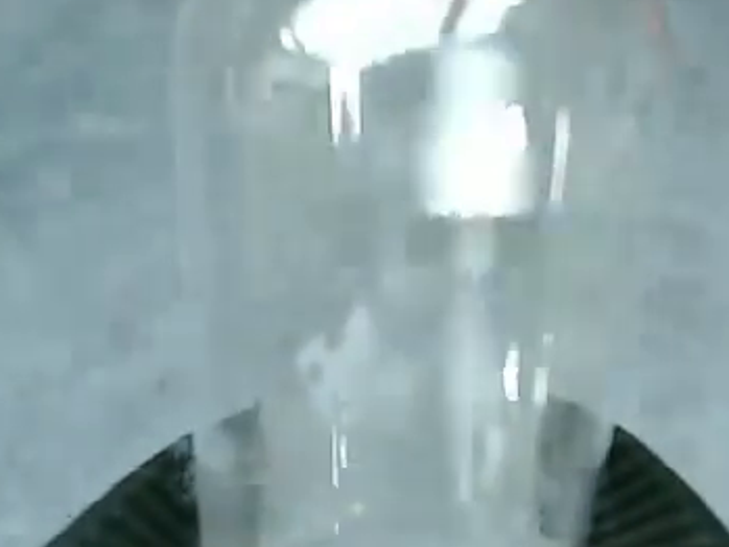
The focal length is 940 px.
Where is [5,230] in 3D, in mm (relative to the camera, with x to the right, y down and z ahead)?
(-90, -11, 235)

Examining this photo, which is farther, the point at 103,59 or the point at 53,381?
the point at 53,381

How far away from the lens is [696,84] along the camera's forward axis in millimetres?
216

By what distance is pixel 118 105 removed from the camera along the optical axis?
224 mm

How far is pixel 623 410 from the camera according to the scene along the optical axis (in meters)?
0.242

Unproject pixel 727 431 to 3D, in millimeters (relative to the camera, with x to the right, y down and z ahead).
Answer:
(92, 40, 243)

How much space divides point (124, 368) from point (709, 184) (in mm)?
152

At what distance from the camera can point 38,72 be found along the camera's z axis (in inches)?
8.73

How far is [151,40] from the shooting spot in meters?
0.218

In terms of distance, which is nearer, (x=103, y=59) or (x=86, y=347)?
(x=103, y=59)

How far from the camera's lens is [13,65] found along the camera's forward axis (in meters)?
0.222

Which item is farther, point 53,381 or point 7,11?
point 53,381

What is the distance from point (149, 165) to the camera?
0.748 ft

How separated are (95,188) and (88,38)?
0.117 feet

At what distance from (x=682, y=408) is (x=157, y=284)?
137 millimetres

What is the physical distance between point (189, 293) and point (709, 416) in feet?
0.445

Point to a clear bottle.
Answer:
(381,218)

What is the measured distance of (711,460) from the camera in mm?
245
